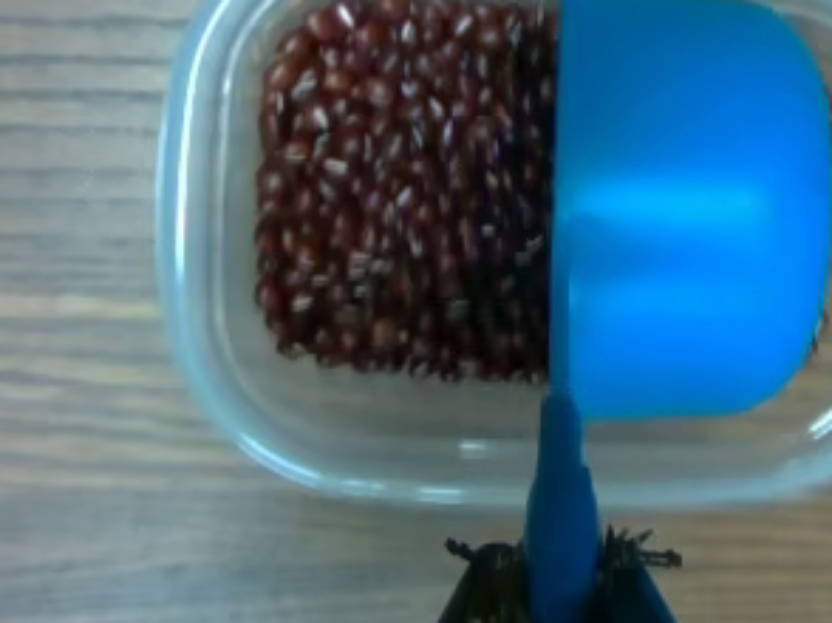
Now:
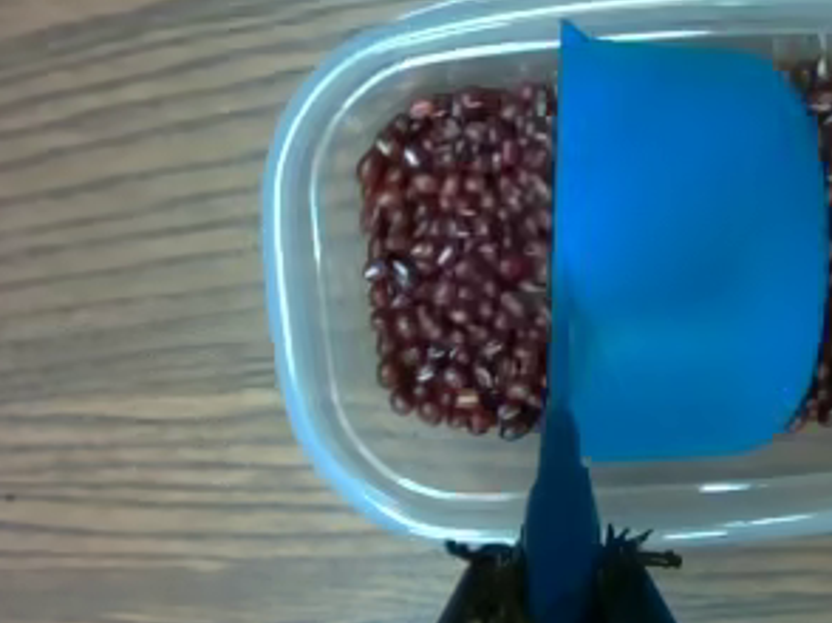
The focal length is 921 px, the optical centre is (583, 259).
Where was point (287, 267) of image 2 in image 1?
[191, 162]
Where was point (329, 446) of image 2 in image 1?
[209, 373]
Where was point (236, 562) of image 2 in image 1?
[20, 489]
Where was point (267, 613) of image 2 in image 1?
[52, 549]
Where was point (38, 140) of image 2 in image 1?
out of view
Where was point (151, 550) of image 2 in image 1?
out of view
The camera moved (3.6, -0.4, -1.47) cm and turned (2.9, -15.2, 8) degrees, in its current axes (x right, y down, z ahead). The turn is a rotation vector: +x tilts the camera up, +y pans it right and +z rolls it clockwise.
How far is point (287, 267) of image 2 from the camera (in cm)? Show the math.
Same point in image 1: (191, 162)
Lens distortion: small
With the camera's turn undone = (191, 162) rotated by (-2.9, 15.2, -8) degrees = (450, 249)
Shift in x = 450 - 287 = 163 px
Pixels from centre = 450 - 583 = -133 px
Depth = (focal length * move right - pixels from centre * move ahead) / shift = (921 * 3.6 - (-133) * (-1.47)) / 163 = (3315.6 - 195.51) / 163 = 3120.09 / 163 = 19.1 cm
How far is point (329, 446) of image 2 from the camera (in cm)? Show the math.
Same point in image 1: (209, 373)
Lens distortion: small
With the camera's turn undone = (209, 373) rotated by (-2.9, 15.2, -8) degrees = (490, 444)
Shift in x = 490 - 329 = 161 px
Pixels from centre = 490 - 583 = -93 px
Depth = (focal length * move right - pixels from centre * move ahead) / shift = (921 * 3.6 - (-93) * (-1.47)) / 161 = (3315.6 - 136.71) / 161 = 3178.89 / 161 = 19.7 cm
